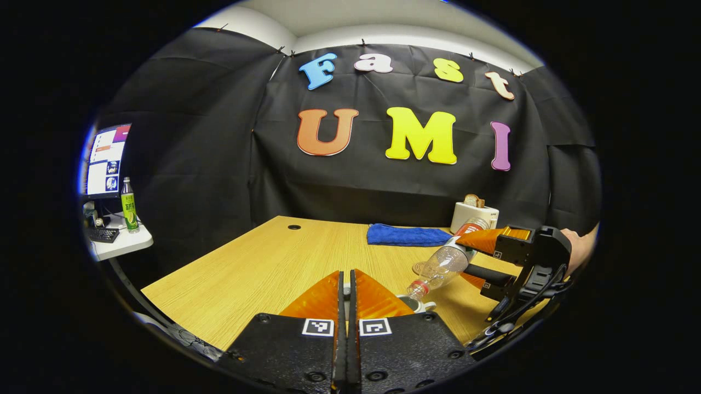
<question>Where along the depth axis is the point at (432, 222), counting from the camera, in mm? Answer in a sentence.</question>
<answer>The point at (432, 222) has a depth from the camera of 737 millimeters.</answer>
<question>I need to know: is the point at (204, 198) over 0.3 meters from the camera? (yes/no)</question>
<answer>Yes.</answer>
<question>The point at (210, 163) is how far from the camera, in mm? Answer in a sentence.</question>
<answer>Measured from the camera, the point at (210, 163) is 577 millimeters away.</answer>
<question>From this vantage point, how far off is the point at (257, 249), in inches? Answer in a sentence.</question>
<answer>In this image, the depth of the point at (257, 249) is roughly 16.7 inches.</answer>
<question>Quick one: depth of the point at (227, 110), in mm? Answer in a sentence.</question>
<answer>The point at (227, 110) appears at a camera distance of 580 millimeters.</answer>
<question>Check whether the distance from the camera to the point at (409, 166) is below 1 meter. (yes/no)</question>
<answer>Yes.</answer>
